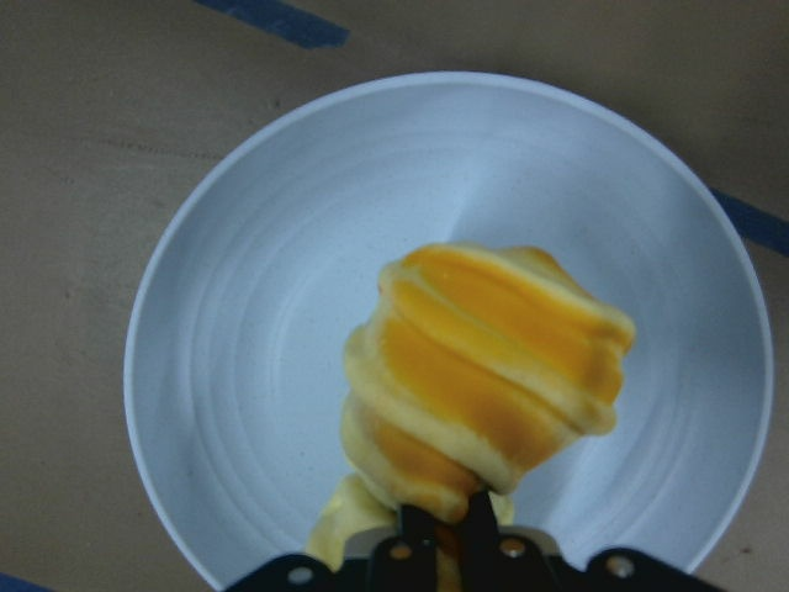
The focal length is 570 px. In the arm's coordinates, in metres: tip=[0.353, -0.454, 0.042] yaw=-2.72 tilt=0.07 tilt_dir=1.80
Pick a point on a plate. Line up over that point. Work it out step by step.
Plate: pixel (387, 167)
Spot straight below the gripper: (432, 436)
Gap right in the image ≈ -0.012 m
Gap up in the image ≈ 0.094 m
Image right, in the arm's axes = (cos(yaw), sin(yaw)) = (cos(-2.72), sin(-2.72)) = (-0.912, -0.409)
Image up, in the arm's axes = (-sin(yaw), cos(yaw)) = (0.409, -0.912)
Move = gap right × image right + gap up × image up = -0.012 × (-0.912, -0.409) + 0.094 × (0.409, -0.912) = (0.049, -0.081) m
Target = tip + move = (0.353, -0.454) + (0.049, -0.081) = (0.402, -0.535) m
Distance to move = √(0.049² + (-0.081)²) = 0.095 m
Lined up already (within 0.02 m)? 0.095 ≥ 0.02, so no
